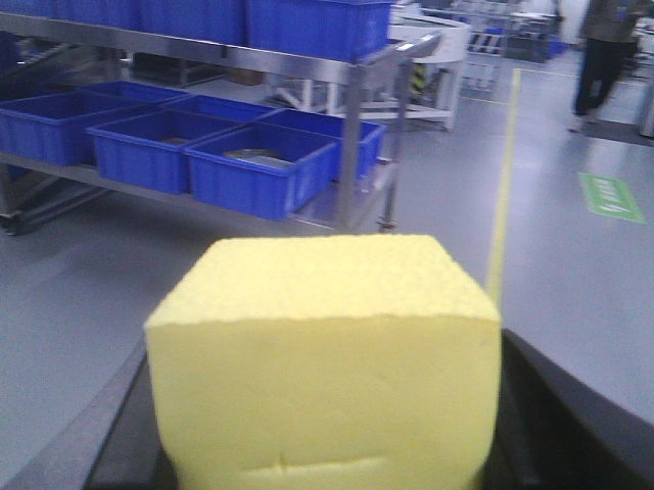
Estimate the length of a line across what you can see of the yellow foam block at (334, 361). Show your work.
Actual size: about 5.5 cm
Edge pixels: (148, 361), (500, 361)
Size in the image = 500 - 148 = 352 px
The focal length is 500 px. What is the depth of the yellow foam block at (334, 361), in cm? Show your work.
Depth = focal length * actual size / size in the image = 500 * 5.5 / 352 = 7.8 cm
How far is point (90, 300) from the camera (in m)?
1.759
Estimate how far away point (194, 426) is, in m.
0.080
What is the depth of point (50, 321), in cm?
165.3
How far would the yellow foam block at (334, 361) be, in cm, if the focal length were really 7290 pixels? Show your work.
Depth = focal length * actual size / size in the image = 7290 * 5.5 / 352 = 113.9 cm
